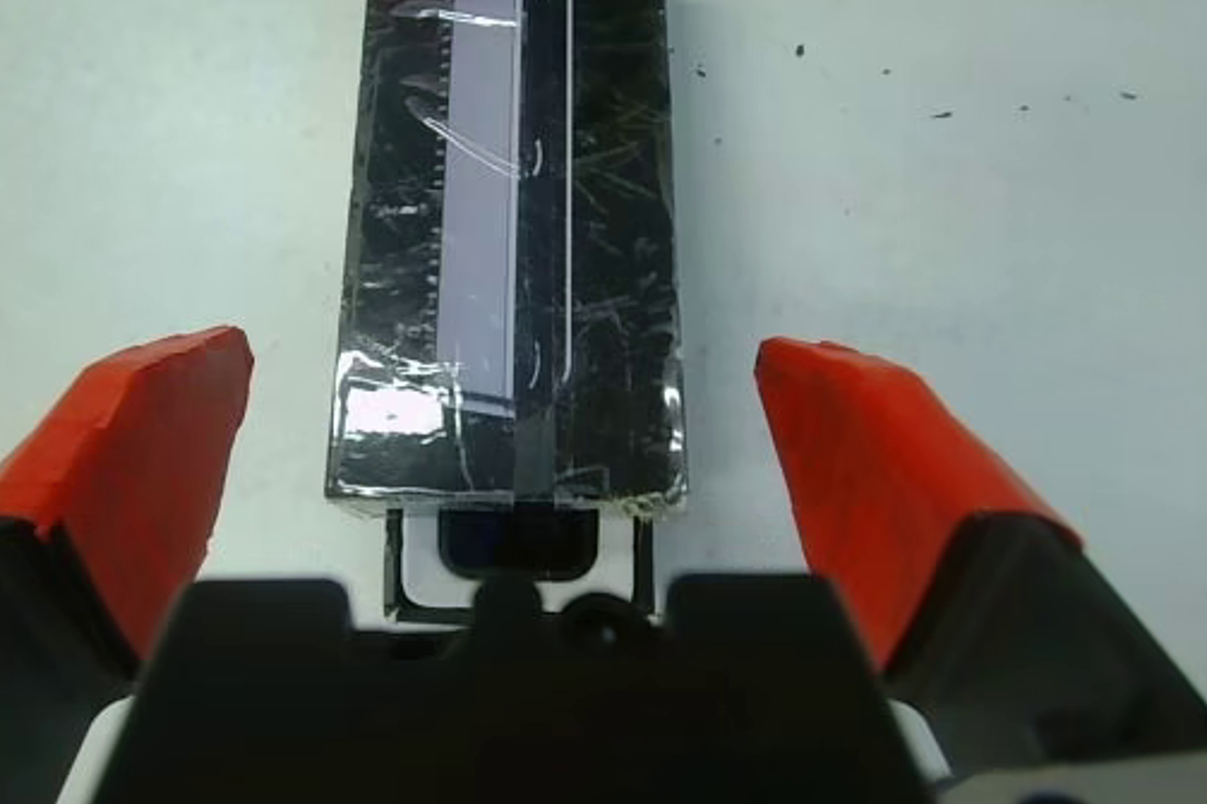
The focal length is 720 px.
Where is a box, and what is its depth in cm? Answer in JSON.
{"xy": [507, 373], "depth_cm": 11.9}
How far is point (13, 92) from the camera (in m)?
0.177
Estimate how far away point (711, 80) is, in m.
0.154
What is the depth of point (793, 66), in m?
0.152
